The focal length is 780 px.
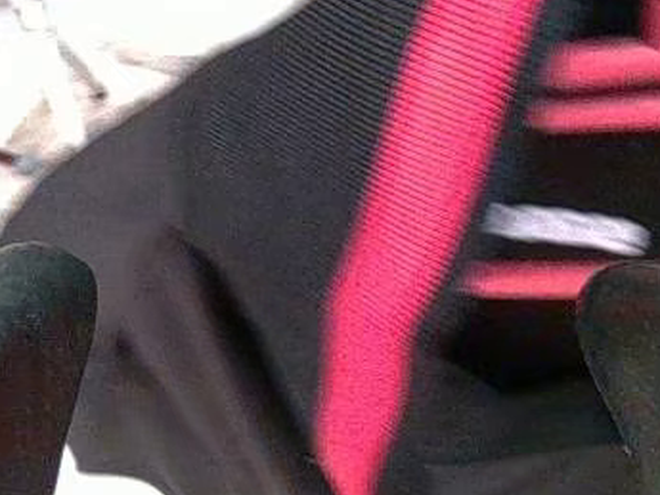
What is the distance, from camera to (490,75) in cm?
11.4

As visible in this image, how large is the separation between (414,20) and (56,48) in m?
0.830

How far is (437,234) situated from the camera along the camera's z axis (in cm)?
12.7

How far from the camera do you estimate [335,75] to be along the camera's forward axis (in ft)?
0.411

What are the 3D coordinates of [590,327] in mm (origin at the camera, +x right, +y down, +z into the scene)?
(34, 10, 103)

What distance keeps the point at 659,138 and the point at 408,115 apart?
0.079m

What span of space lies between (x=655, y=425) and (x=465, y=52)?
5.6 cm

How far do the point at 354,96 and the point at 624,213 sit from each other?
94mm

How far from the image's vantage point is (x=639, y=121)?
0.163 metres

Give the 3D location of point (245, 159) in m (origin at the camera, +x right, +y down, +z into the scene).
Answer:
(-0.016, -0.017, 0.147)

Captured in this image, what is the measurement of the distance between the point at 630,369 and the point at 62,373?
0.065 metres

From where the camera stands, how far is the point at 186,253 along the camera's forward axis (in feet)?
0.623

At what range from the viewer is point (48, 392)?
3.21 inches

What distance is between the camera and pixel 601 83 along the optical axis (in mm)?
156

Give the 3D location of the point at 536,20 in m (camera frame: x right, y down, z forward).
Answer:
(0.029, -0.032, 0.110)

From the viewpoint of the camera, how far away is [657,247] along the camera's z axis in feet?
0.642

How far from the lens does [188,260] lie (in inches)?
7.54
